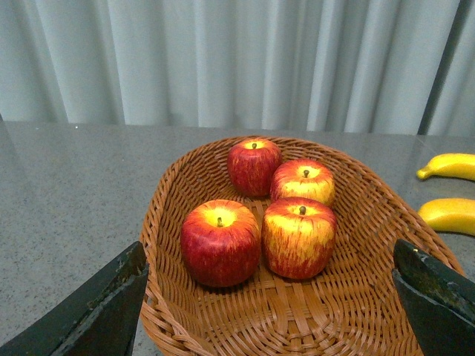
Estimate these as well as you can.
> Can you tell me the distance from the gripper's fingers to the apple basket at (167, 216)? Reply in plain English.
Distance from the fingertips to the apple basket at (167, 216): 19.4 cm.
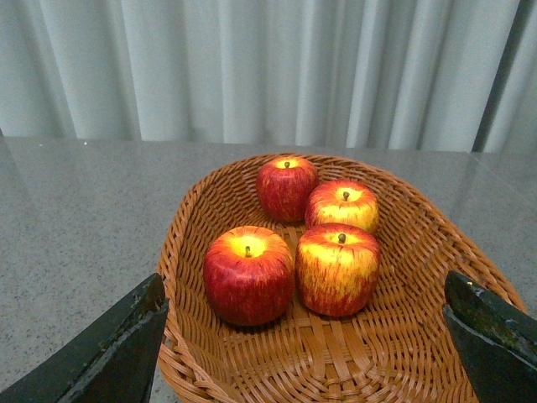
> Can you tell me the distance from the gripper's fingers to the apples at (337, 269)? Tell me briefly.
Distance from the fingertips to the apples at (337, 269): 14.5 cm.
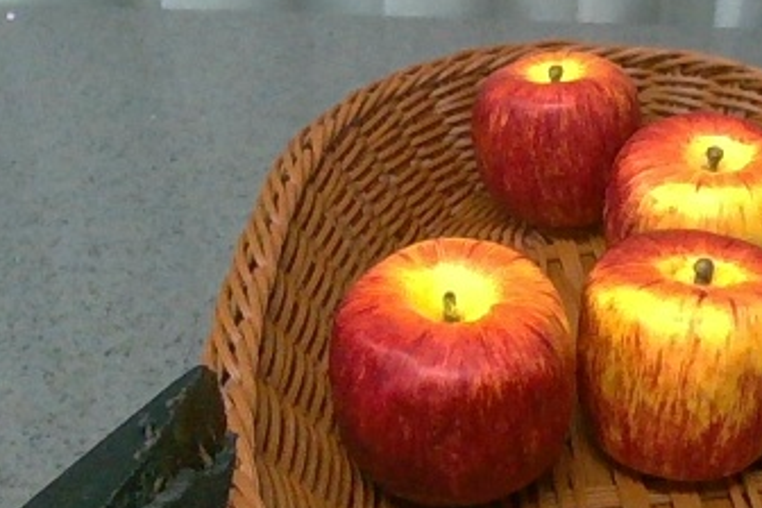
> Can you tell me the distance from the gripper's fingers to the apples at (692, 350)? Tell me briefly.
Distance from the fingertips to the apples at (692, 350): 14.6 cm.
